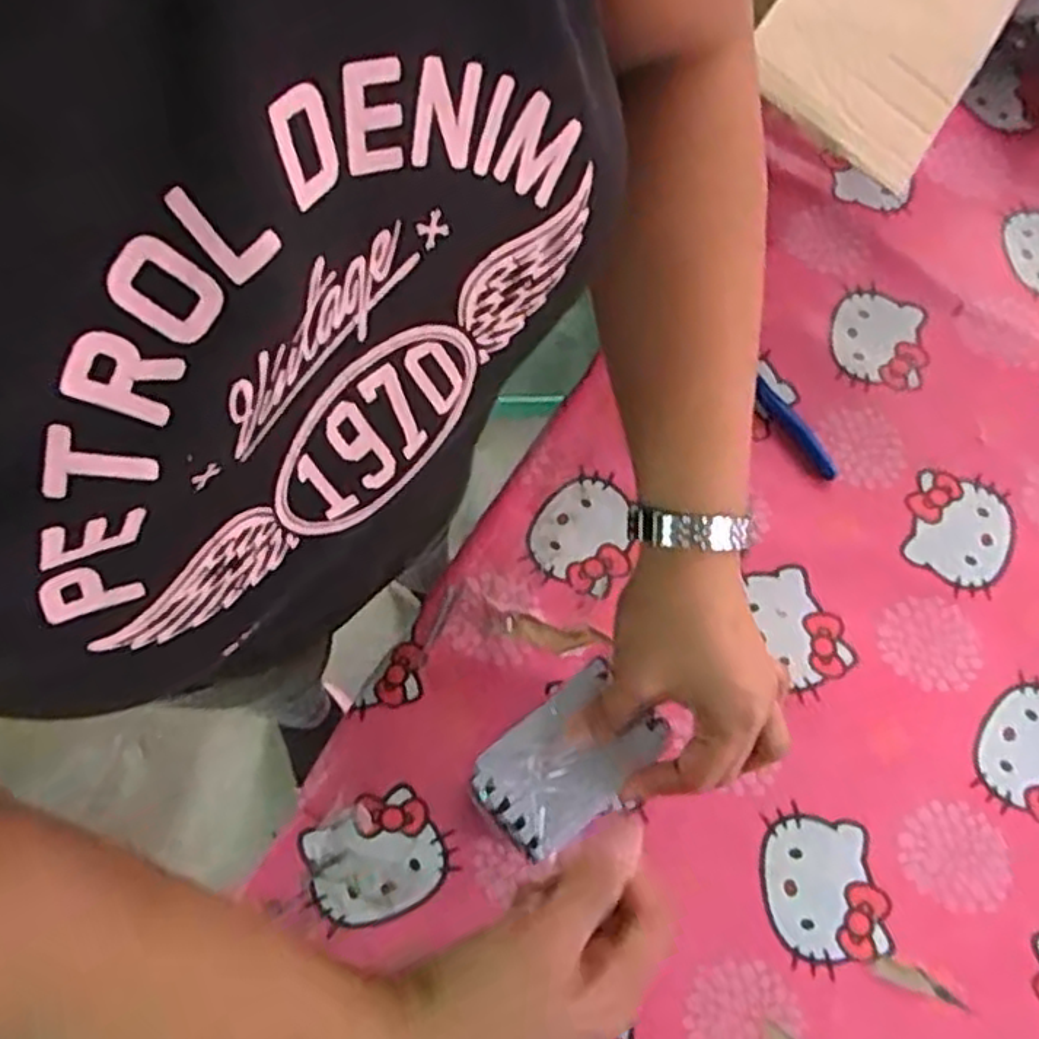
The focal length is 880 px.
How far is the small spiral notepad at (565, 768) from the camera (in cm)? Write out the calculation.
Endpoints: (513, 845), (659, 716)
Actual size ≈ 9.6 cm
Size in pixels = sqrt((659 - 513)^2 + (845 - 716)^2) = 195 px
Distance from the camera = focal length * actual size / size in pixels = 880 * 9.6 / 195 = 43.3 cm
